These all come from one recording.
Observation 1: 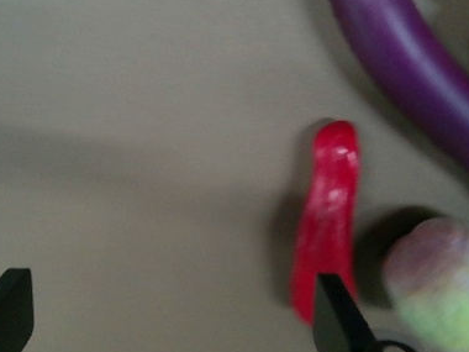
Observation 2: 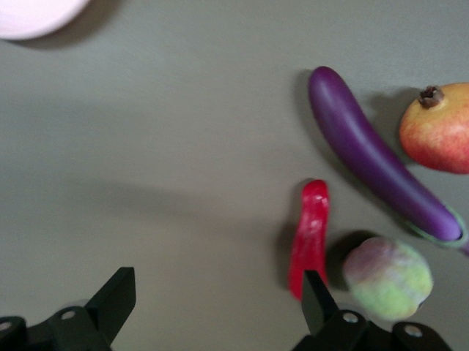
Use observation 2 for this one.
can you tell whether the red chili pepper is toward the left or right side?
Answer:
right
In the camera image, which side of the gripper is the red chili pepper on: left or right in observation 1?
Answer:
right
